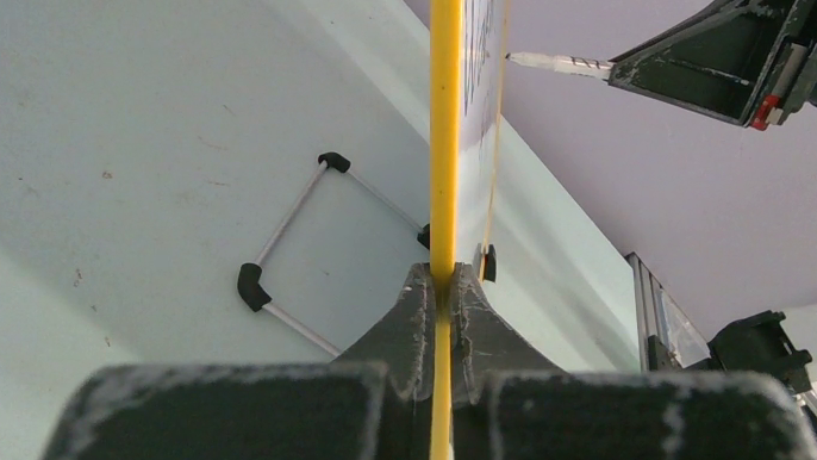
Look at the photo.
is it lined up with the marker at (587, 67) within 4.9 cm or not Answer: no
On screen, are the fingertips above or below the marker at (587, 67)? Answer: below
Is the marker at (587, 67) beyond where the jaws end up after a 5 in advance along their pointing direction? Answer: yes
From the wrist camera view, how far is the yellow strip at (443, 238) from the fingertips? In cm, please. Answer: 3.1
